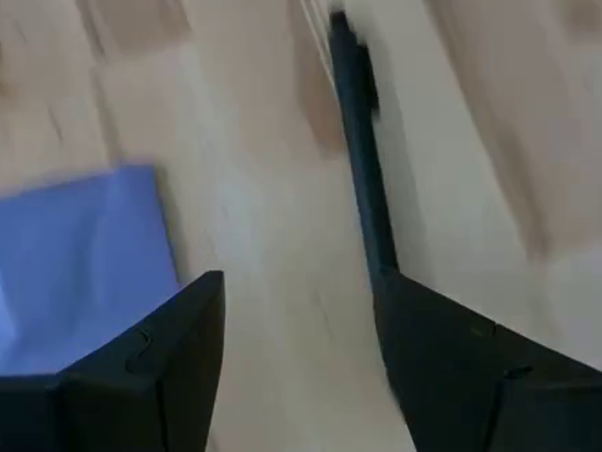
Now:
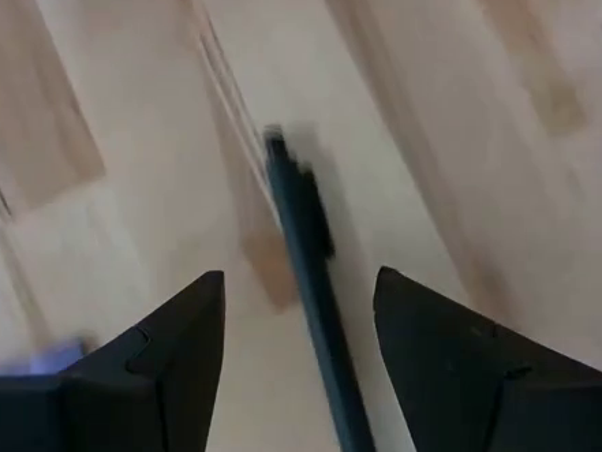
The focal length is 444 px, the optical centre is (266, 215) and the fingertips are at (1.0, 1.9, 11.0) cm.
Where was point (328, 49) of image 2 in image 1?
out of view
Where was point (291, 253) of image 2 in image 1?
[342, 110]
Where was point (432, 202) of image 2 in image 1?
[464, 82]
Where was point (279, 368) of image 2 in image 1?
[323, 207]
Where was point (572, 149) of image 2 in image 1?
[590, 51]
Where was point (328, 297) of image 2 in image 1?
[372, 152]
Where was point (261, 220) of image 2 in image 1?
[318, 83]
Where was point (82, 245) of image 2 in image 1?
[163, 88]
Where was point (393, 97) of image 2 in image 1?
out of view
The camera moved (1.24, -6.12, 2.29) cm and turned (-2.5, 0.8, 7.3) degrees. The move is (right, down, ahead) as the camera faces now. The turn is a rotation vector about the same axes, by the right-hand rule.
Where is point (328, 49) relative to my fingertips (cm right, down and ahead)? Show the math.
Match in image 1: out of view, so can't triangulate
Depth by eye ≈ 14.7 cm
Right of the camera = (x - centre x) · depth / focal length = (328 - 266) · 14.7 / 444 = 2.1 cm
Down from the camera = (y - centre y) · depth / focal length = (49 - 215) · 14.7 / 444 = -5.5 cm
From the fingertips = (right, down, depth) - fingertips = (2.1, -5.5, 14.7) - (1.0, 1.9, 11.0) = (1.1, -7.4, 3.7) cm
If I closed now, would that point be between the fingertips? no
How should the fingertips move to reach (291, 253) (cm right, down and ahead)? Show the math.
Match in image 1: (342, 110)
Lens distortion: small
With the camera's turn undone = (342, 110) rotated by (2.5, -0.8, -7.3) degrees = (321, 81)
Disparity in y = 81 - 253 = -172 px
Pixels from centre = 81 - 215 = -134 px
Depth = (focal length · move down - pixels from centre · move ahead) / disparity = (444 · (-6.12) - (-134) · 2.29) / (-172) = (-2717.28 - (-306.86)) / (-172) = -2410.42 / (-172) = 14.0 cm
Right of the camera = (x - centre x) · depth / focal length = (291 - 266) · 14.0 / 444 = 0.8 cm
Down from the camera = (y - centre y) · depth / focal length = (253 - 215) · 14.0 / 444 = 1.2 cm
From the fingertips = (right, down, depth) - fingertips = (0.8, 1.2, 14.0) - (1.0, 1.9, 11.0) = (-0.2, -0.7, 3.0) cm
If I closed now, would that point be between the fingertips? no
